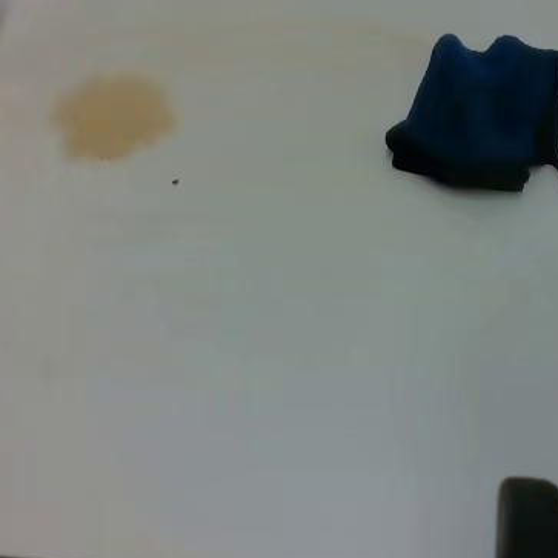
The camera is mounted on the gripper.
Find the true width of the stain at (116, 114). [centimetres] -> approx. 7.3 centimetres
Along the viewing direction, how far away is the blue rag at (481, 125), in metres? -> approx. 0.603 metres
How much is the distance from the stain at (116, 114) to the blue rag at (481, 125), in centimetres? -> approx. 24.3 centimetres
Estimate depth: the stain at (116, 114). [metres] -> approx. 0.627 metres
